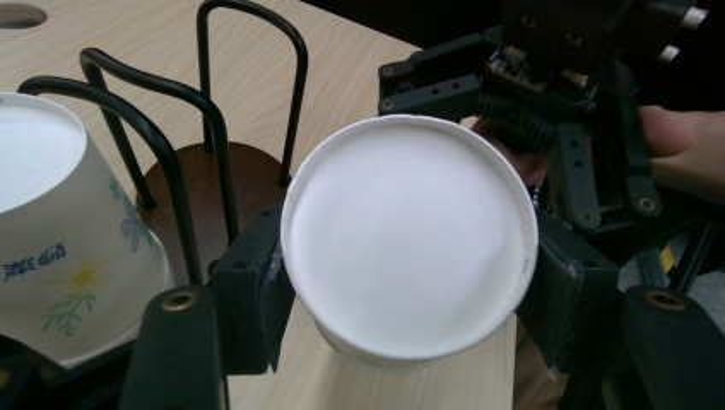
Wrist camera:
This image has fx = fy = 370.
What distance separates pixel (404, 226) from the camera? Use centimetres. about 7.9 cm
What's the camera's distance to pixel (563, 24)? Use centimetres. about 13.5 cm
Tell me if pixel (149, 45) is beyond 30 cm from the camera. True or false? true
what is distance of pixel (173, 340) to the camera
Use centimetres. about 5.7 cm
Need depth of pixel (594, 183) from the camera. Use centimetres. about 14.1 cm
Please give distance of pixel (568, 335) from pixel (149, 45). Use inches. about 17.0 in
